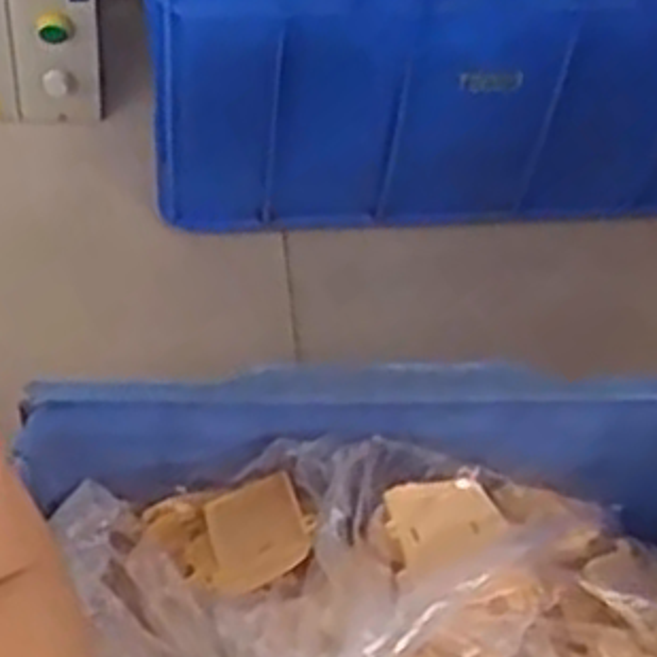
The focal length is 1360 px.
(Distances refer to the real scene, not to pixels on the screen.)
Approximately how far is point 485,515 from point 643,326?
0.857 metres

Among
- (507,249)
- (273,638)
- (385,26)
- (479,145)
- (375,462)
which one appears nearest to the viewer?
(273,638)

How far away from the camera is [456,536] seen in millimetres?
716

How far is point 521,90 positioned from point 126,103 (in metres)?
0.440

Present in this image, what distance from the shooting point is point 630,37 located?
118.5 centimetres

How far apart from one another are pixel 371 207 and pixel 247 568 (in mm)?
673

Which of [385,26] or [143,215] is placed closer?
[385,26]

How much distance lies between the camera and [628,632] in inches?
28.06

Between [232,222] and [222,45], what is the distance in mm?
234

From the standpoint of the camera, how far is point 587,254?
60.29 inches

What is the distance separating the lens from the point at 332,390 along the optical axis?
741 millimetres

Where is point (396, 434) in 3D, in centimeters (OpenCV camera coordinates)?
(3.6, 5.7, 73.7)

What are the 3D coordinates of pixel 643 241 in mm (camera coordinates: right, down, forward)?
(347, -97, 1530)

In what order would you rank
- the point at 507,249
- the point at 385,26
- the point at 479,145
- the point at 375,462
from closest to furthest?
1. the point at 375,462
2. the point at 385,26
3. the point at 479,145
4. the point at 507,249

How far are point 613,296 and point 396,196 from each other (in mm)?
332

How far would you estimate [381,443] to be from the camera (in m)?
0.731

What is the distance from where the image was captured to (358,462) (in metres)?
0.726

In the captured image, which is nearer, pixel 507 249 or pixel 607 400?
pixel 607 400

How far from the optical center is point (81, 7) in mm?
1310

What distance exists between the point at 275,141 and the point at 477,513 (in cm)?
59.3

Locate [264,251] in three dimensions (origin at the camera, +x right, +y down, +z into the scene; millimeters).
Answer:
(-64, -77, 1369)

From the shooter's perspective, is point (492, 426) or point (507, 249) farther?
point (507, 249)

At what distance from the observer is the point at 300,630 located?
2.132ft
